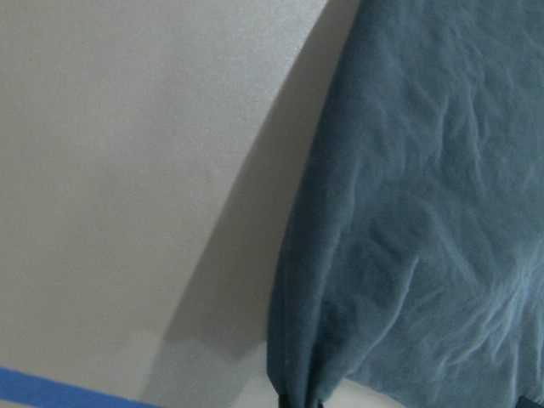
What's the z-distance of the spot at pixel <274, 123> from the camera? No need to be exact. 16 cm
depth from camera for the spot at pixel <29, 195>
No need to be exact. 12 cm
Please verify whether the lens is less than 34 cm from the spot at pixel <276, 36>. yes
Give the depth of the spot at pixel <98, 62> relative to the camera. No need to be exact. 12 cm
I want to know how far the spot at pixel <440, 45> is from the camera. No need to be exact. 19 cm
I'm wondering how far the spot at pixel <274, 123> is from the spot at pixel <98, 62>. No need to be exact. 7 cm
